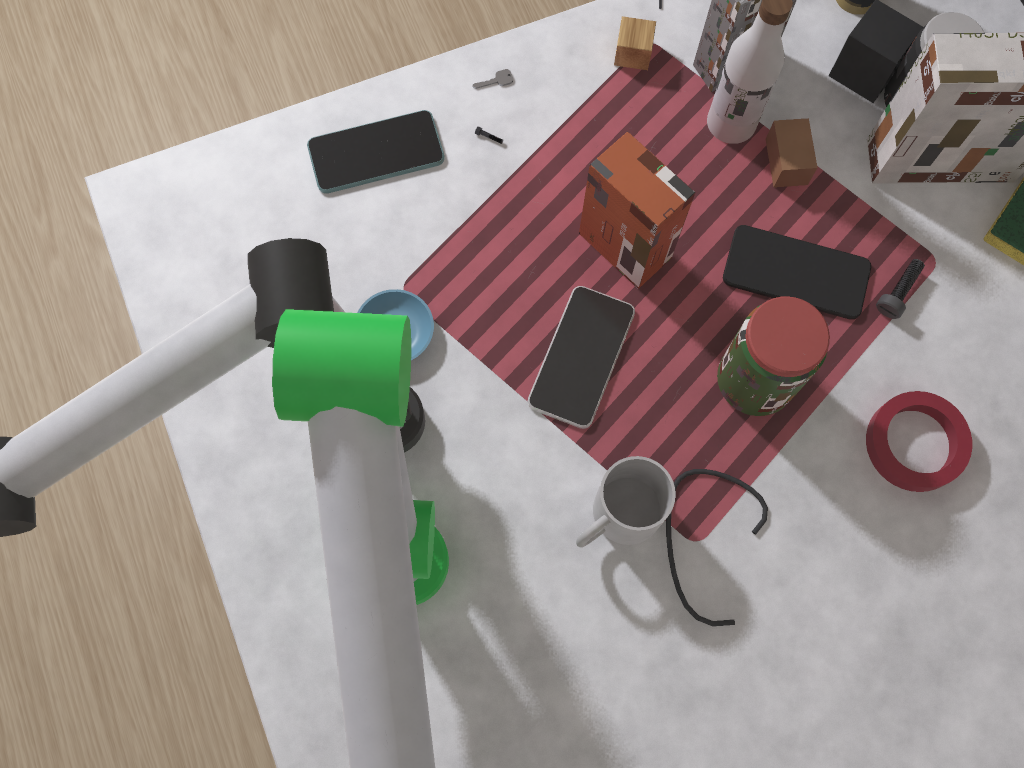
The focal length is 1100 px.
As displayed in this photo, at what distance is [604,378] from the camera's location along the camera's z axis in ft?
4.017

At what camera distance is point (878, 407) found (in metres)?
1.226

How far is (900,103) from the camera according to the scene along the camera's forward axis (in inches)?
47.66

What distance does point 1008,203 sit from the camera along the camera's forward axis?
4.195 feet

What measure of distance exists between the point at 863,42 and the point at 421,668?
3.021ft

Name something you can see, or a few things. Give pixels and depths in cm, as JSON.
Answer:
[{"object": "jar", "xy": [773, 356], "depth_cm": 108.1}, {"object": "phone", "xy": [375, 151], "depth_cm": 130.4}]

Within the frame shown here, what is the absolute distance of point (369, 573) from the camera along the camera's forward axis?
685 mm

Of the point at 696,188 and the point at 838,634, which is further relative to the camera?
the point at 696,188

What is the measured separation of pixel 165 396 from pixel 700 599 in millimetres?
609

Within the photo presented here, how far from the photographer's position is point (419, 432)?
1.188 m

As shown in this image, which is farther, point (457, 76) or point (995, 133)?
point (457, 76)

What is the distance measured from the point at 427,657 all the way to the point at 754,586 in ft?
1.155

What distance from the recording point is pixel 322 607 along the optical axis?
1.158 metres

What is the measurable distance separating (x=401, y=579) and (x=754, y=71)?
29.24 inches

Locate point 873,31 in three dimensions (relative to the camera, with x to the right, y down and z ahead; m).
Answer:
(0.416, -0.405, 1.268)

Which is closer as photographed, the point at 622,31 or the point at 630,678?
the point at 630,678

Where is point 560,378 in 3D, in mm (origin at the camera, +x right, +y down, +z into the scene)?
(54, -6, 1224)

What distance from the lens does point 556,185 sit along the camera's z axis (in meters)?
1.302
